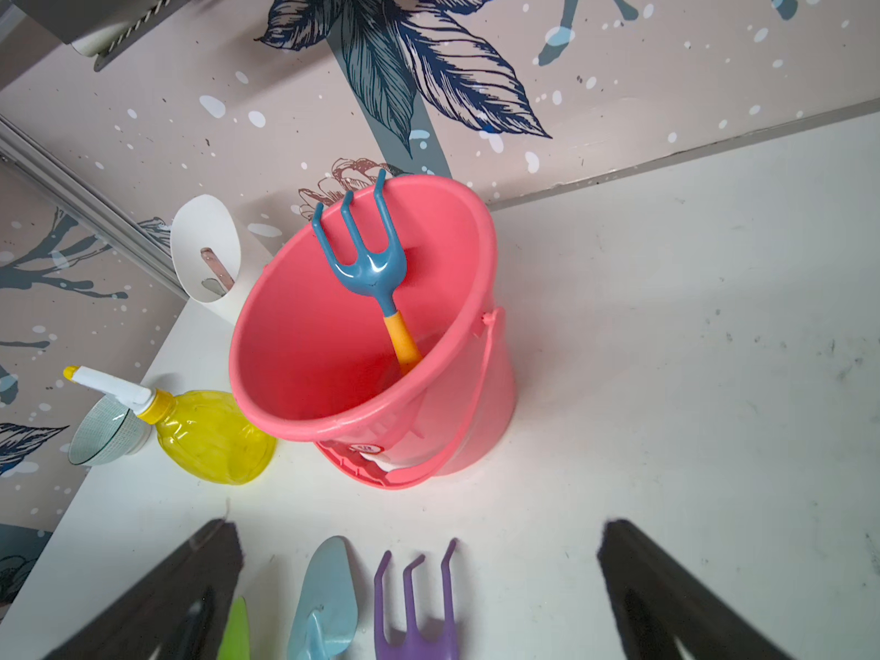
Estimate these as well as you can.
Question: How far apart are the jaw tips and the bucket at (413, 432)?
Answer: Around 15 centimetres, I'd say.

Question: How far is the blue fork at (372, 278) beyond where the jaws currently end, along the gripper axis?
Answer: 25 centimetres along the approach axis.

Question: Looking at the image, does the blue fork at (372, 278) sit to the right of the end effector? Return a boolean.
Answer: False

